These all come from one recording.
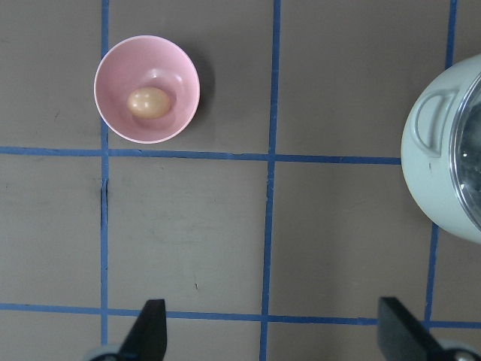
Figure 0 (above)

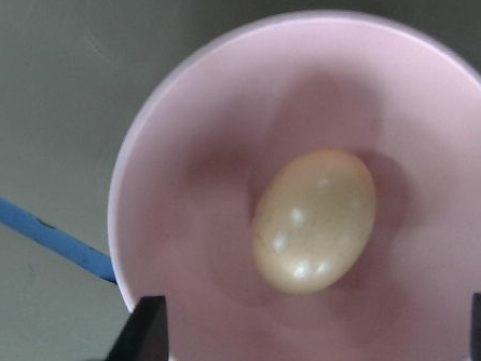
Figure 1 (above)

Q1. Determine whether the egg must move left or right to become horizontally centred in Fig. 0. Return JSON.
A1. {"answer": "right"}

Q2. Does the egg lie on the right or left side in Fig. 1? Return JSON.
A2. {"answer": "right"}

